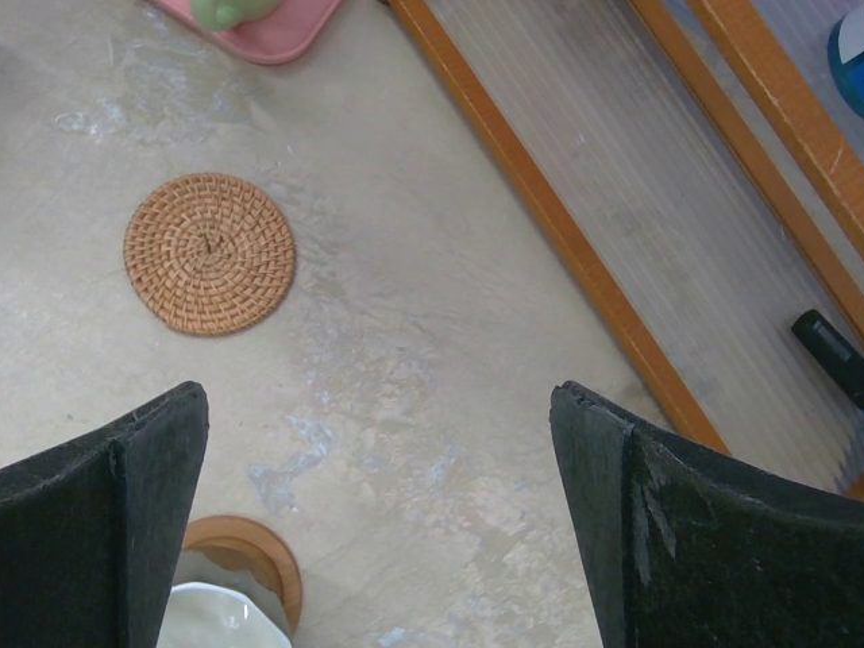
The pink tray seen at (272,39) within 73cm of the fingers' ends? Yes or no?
yes
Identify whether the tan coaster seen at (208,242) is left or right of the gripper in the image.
That's left.
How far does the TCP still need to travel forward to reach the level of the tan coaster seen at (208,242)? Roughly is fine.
That'd be 18cm.
